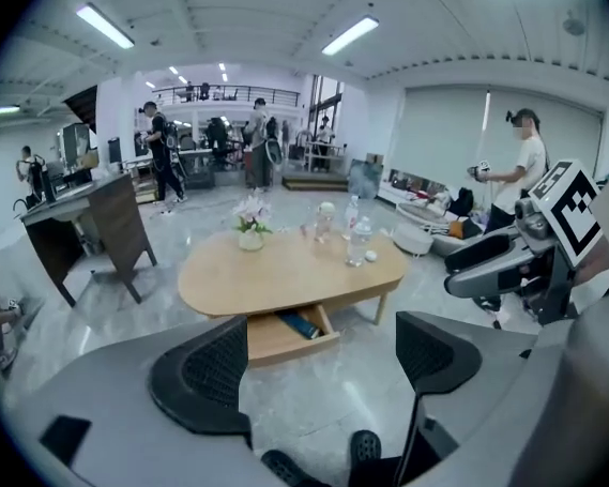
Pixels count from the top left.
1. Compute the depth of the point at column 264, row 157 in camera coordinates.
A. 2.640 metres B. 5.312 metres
A
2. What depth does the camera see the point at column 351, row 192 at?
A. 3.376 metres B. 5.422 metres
A
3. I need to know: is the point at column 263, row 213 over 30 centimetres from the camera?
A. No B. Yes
B
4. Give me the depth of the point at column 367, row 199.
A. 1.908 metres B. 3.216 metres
B
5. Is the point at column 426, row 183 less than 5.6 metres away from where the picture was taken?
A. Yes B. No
A
